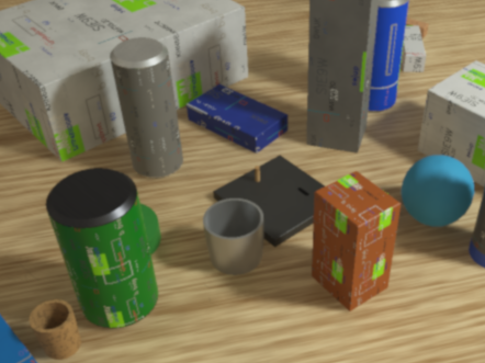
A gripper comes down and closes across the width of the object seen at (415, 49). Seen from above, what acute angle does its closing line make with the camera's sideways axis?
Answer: 6°
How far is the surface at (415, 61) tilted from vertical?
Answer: 1°
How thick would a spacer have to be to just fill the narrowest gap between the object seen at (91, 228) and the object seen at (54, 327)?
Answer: 1 centimeter
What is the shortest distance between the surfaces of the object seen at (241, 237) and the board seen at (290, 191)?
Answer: 1 centimeter
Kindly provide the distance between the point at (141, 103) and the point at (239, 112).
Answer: 14 centimeters
